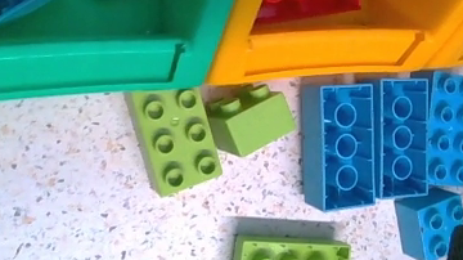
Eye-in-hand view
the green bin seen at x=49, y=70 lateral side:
Left
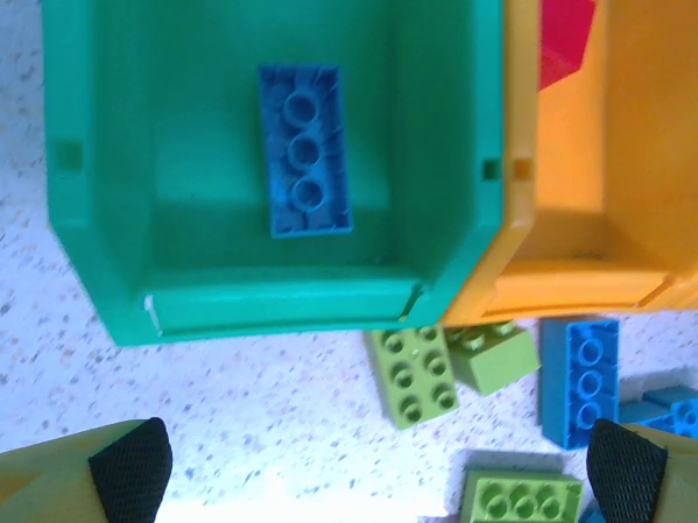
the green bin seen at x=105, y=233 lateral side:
Left
